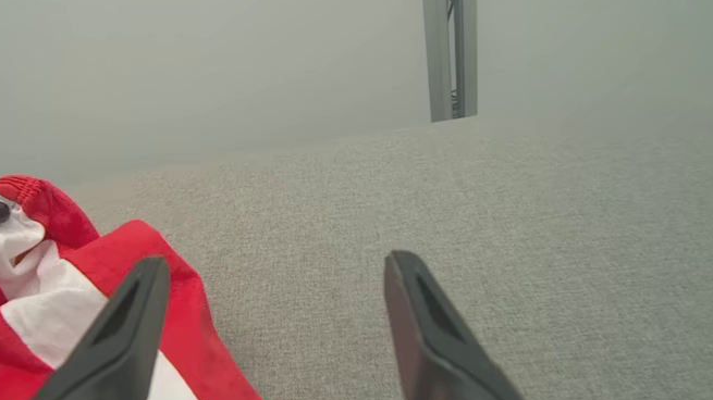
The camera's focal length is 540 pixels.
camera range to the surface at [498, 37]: 78.7 cm
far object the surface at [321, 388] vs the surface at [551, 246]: the surface at [551, 246]
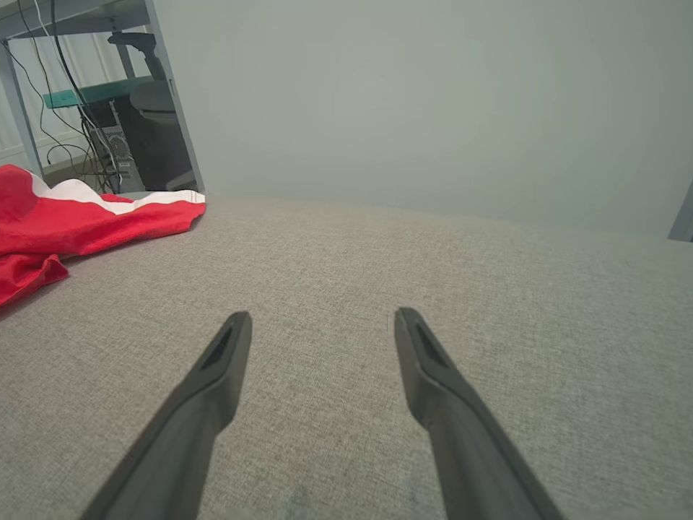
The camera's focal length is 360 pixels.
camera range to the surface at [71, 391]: 19.2 cm
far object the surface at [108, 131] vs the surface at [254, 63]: the surface at [108, 131]
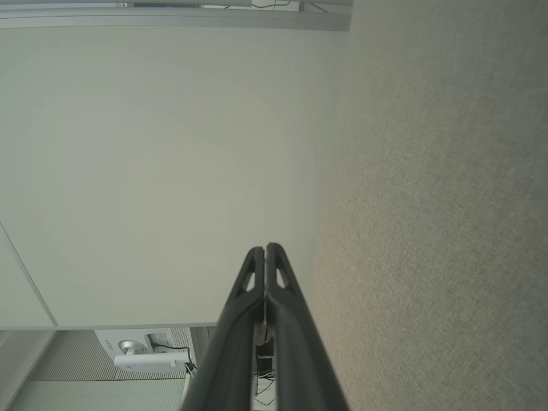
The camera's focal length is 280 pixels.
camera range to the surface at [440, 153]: 18.6 cm
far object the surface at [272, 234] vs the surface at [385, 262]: the surface at [272, 234]
